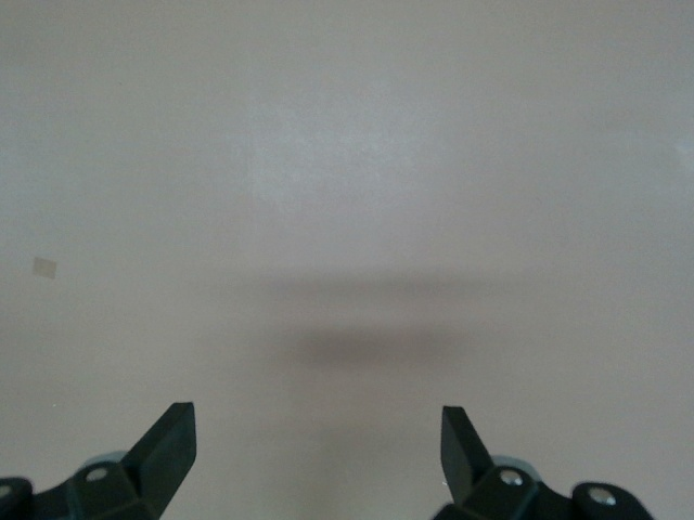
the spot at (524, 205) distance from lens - 0.55m
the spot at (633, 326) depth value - 0.57m
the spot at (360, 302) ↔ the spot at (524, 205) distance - 0.25m
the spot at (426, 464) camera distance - 0.60m
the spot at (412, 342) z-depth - 0.57m
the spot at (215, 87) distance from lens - 0.53m
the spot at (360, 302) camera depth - 0.56m
